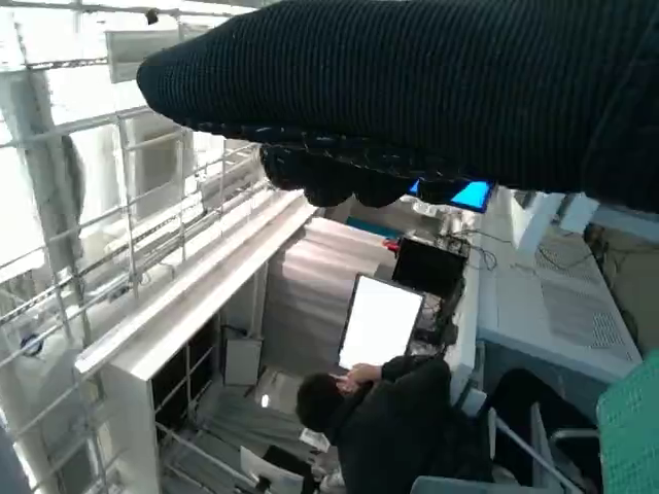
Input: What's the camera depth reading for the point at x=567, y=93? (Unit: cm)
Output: 6 centimeters
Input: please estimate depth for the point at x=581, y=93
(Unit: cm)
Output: 6 centimeters
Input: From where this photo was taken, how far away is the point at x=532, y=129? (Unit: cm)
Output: 7 centimeters
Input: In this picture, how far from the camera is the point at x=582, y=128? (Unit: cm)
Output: 6 centimeters
